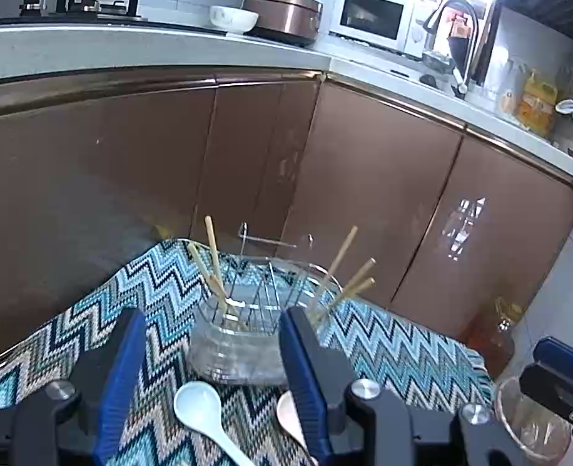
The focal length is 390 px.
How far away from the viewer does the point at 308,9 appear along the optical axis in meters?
1.326

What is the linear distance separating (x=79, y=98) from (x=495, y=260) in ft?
3.832

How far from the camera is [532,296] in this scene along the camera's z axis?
3.476 feet

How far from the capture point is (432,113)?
1.012 metres

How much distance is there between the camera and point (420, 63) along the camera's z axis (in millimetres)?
1425

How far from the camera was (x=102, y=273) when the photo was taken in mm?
505

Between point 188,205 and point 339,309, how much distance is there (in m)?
0.316

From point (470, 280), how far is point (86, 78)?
117.4 centimetres

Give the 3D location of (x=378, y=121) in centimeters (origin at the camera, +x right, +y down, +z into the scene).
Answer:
(27.9, -32.0, 108.4)

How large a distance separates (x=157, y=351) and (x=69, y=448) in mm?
398

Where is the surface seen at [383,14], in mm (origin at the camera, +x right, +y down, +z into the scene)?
(443, -890, 1391)

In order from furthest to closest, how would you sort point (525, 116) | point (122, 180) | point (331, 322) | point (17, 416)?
point (525, 116)
point (331, 322)
point (122, 180)
point (17, 416)

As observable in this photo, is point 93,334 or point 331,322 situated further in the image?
point 331,322

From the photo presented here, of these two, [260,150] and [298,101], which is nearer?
[260,150]

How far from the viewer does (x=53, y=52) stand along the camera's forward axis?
0.904ft

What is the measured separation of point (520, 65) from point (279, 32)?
1004 mm

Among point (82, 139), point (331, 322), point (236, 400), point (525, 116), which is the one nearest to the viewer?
point (82, 139)

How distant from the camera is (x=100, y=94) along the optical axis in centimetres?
36.3

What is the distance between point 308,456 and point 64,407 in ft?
1.193

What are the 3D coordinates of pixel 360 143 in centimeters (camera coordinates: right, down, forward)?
(23.0, -26.6, 112.8)

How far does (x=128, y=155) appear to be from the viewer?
45.5 centimetres

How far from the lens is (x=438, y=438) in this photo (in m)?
0.074

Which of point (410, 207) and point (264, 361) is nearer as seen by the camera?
point (264, 361)
